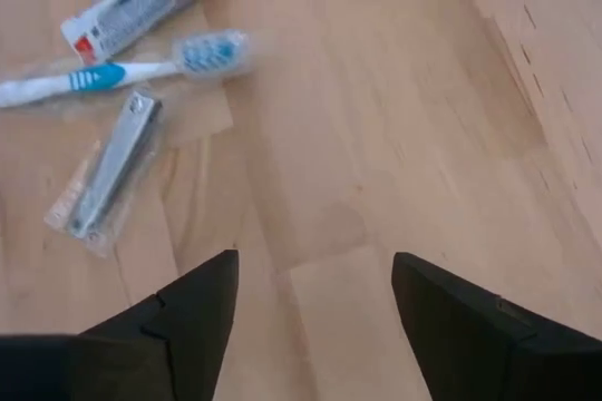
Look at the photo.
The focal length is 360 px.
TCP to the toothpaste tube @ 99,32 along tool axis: 12.7 cm
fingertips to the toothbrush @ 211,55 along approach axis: 9.7 cm
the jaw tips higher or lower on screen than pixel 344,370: higher
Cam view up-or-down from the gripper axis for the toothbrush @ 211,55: up
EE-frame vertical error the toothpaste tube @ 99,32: 7.4 cm up
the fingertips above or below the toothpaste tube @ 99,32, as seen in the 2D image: below
